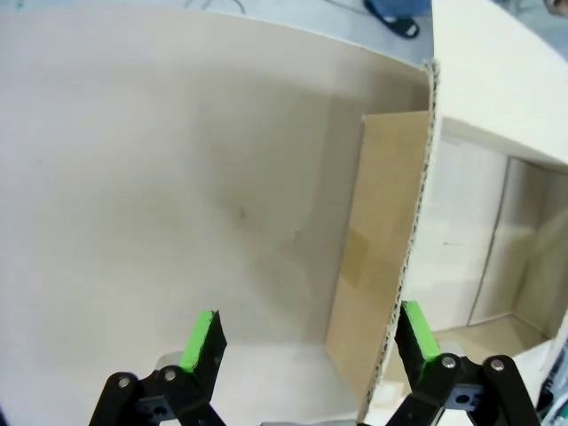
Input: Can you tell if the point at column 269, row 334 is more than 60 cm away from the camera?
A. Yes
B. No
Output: B
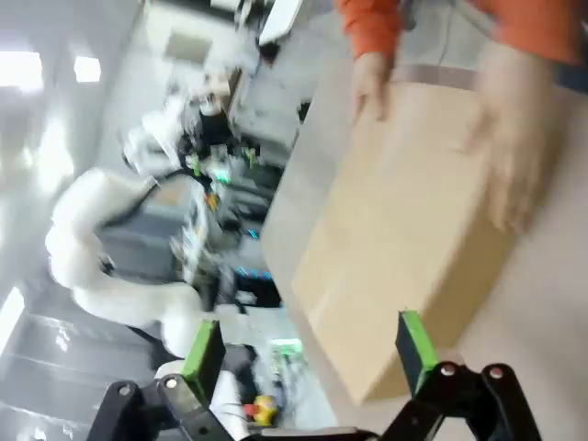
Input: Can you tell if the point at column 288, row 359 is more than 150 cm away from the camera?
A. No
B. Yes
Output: A
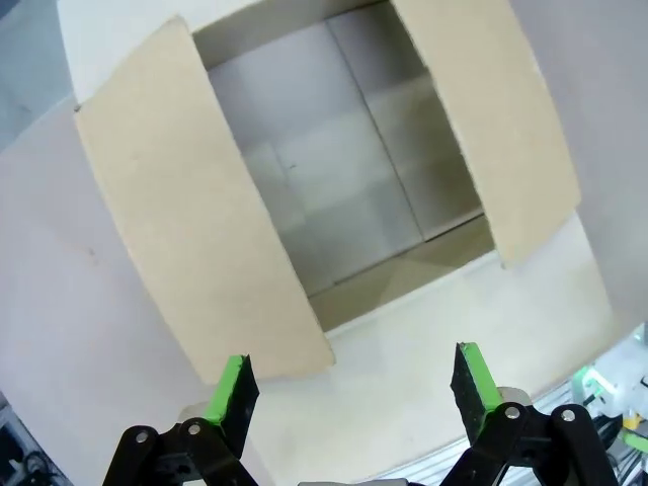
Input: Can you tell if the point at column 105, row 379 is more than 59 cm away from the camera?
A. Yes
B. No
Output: B
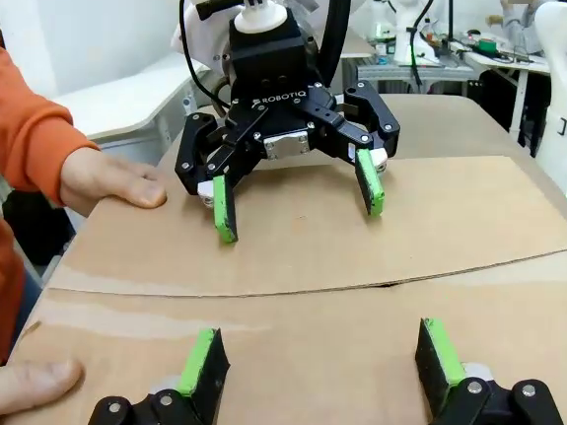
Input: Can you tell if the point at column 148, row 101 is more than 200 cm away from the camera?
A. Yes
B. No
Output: B
